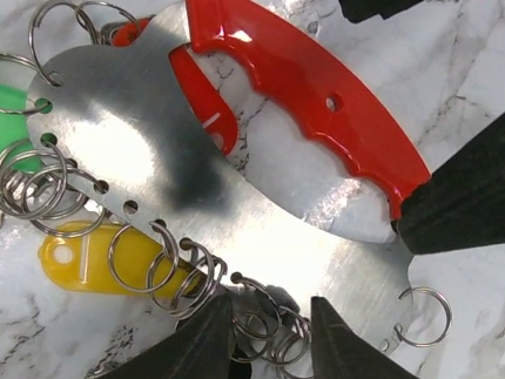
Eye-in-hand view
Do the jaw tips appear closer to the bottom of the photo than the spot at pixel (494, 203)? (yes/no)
Yes.
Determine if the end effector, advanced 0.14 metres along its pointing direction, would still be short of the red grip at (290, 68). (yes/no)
No.
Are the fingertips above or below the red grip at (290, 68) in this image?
Below.
